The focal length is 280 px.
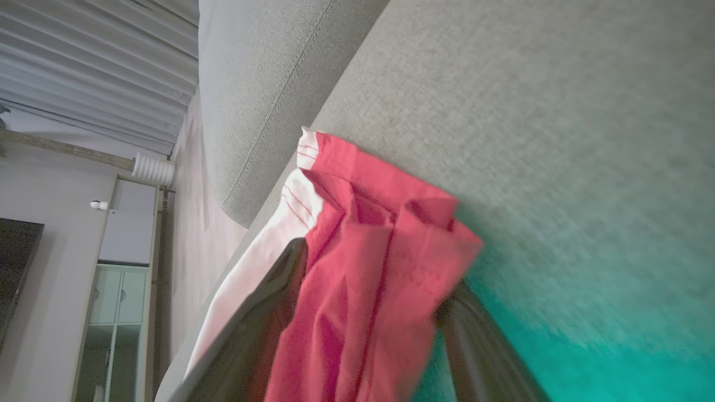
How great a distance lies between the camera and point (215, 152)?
0.450 m

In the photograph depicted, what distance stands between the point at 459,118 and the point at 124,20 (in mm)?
3705

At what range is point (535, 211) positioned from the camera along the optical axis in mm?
73

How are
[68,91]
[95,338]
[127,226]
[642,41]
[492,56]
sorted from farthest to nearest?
1. [68,91]
2. [127,226]
3. [95,338]
4. [492,56]
5. [642,41]

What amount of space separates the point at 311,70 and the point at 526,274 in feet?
1.129

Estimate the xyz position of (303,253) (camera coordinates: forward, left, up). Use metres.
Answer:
(0.100, 0.020, -0.011)

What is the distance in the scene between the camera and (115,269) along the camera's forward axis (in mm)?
1908

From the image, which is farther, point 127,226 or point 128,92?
point 128,92

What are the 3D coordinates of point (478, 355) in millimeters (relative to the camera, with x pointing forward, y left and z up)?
(63, -28, -30)

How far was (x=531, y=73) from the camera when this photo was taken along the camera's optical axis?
82mm

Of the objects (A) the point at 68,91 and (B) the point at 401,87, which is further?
(A) the point at 68,91

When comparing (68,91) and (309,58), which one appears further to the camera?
(68,91)

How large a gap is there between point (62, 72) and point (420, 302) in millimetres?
4036

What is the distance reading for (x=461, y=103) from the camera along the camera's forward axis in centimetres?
9.9

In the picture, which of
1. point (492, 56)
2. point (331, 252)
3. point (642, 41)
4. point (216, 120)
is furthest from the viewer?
point (216, 120)

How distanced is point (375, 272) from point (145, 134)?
13.536 ft

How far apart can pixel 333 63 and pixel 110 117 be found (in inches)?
151.92

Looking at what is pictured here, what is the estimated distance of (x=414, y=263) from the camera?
85 millimetres

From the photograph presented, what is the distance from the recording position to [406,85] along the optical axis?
0.408ft

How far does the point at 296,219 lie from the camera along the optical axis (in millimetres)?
137

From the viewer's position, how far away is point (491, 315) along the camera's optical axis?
0.077 m

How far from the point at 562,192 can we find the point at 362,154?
0.079 metres

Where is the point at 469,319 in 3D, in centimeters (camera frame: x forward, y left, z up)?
(7.1, -2.9, -2.5)
